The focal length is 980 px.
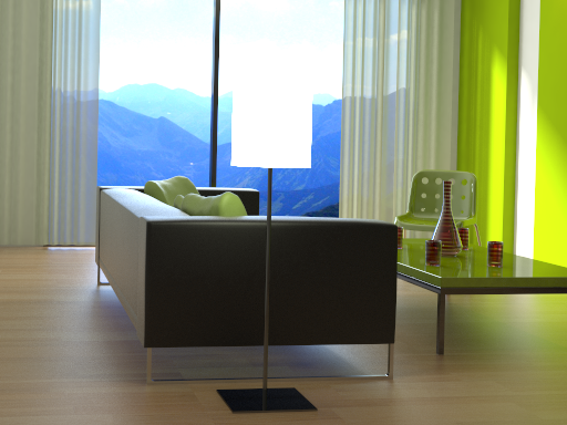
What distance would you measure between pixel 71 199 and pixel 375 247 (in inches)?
183

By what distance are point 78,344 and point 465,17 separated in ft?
18.5

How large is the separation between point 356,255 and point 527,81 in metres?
4.60

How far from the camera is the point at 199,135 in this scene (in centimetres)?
1464

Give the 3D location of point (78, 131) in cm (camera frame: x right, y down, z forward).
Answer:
(-170, -67, 801)

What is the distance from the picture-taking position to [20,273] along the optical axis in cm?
652

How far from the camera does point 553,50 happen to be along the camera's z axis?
293 inches

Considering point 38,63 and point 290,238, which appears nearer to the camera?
point 290,238

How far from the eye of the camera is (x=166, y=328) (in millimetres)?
3739

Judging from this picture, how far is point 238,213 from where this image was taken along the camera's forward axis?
4058mm

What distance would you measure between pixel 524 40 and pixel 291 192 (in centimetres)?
709

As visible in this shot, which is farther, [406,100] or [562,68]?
[406,100]

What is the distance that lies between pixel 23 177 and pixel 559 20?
4.35m

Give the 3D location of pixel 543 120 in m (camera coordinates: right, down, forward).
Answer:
(1.96, -0.71, 7.58)

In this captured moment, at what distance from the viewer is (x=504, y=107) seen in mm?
8166

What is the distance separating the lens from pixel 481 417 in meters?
3.51

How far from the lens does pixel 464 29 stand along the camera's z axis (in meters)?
8.87

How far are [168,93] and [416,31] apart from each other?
21.3 ft

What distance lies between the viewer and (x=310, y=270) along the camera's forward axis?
386cm

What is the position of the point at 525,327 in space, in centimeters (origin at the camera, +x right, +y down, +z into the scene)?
(125, 59, 526)

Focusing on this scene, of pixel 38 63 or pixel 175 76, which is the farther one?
pixel 175 76

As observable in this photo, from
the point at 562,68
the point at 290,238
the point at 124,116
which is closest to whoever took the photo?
the point at 290,238

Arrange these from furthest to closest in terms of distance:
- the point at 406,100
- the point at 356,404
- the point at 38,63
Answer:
the point at 406,100 → the point at 38,63 → the point at 356,404
